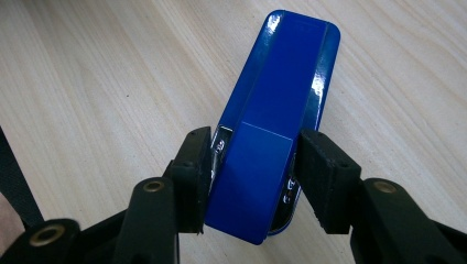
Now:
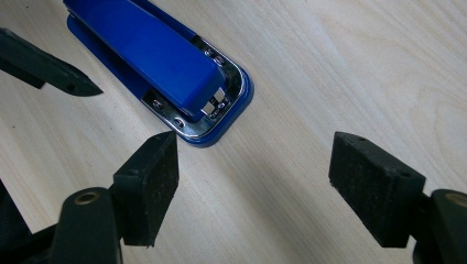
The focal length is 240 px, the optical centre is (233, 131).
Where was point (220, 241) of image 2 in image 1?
out of view
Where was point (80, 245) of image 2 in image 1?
on the gripper
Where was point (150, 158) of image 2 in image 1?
on the gripper
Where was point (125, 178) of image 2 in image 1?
on the gripper
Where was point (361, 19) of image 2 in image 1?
out of view
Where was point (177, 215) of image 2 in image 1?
out of view
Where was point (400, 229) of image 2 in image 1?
on the gripper
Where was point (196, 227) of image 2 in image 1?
out of view
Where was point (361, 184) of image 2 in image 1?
on the gripper
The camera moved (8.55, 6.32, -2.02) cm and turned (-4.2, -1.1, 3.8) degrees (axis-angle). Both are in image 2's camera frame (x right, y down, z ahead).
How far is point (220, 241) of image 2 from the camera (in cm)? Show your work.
Same point in image 1: out of view, so can't triangulate
Estimated depth ≈ 14.6 cm
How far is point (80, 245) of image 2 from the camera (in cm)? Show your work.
Same point in image 1: it moves with the camera, so can't triangulate
Estimated depth ≈ 4.6 cm
